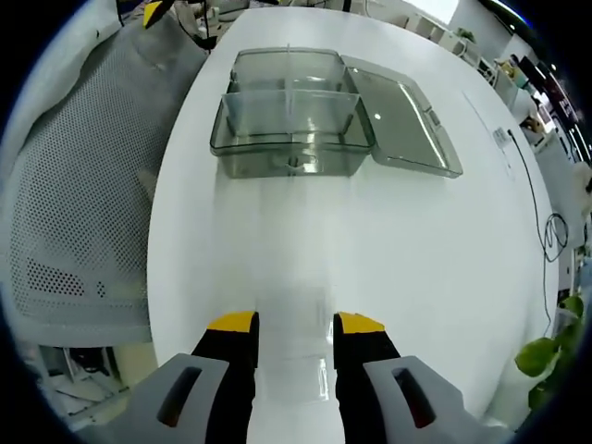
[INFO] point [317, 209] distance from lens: 16 cm.
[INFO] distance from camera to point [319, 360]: 13 cm.
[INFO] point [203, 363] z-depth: 6 cm.
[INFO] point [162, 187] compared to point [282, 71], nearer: Point [162, 187].
